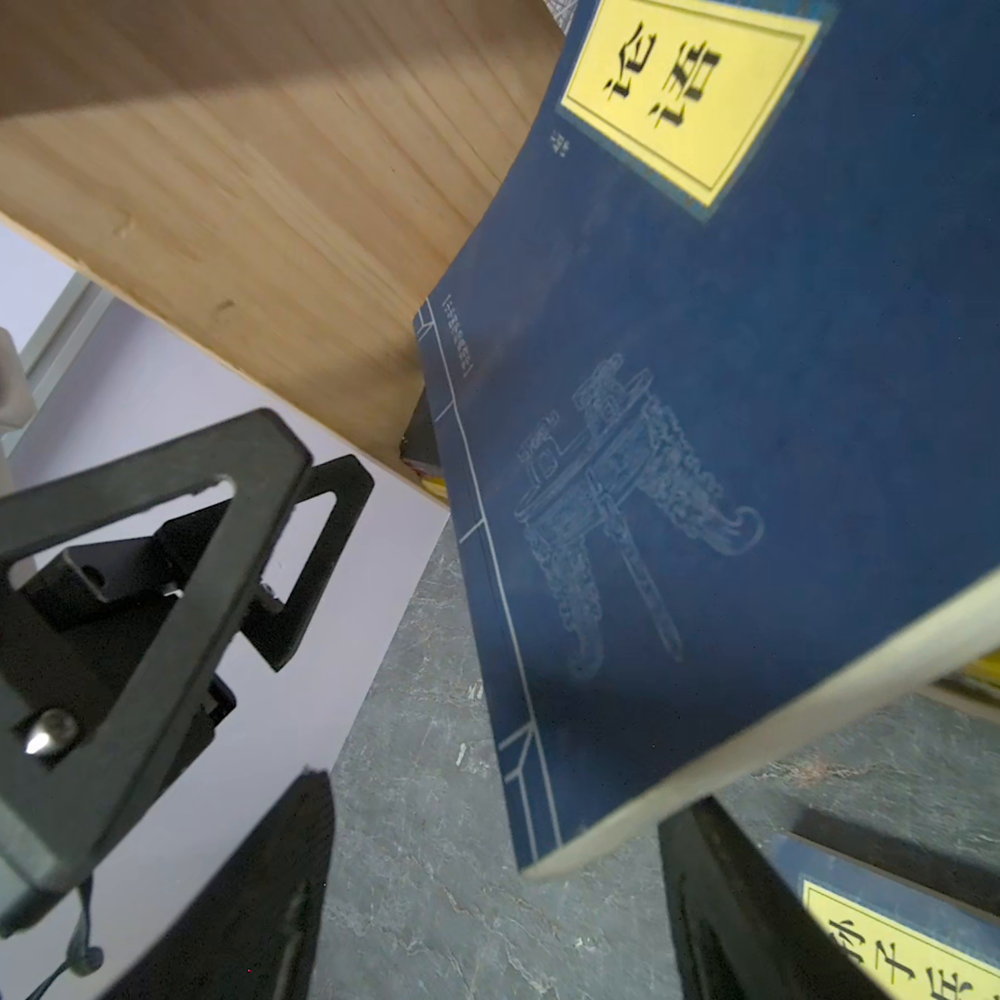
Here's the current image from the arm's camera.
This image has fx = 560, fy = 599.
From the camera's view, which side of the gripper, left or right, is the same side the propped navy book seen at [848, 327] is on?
Right
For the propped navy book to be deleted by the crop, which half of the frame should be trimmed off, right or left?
Right
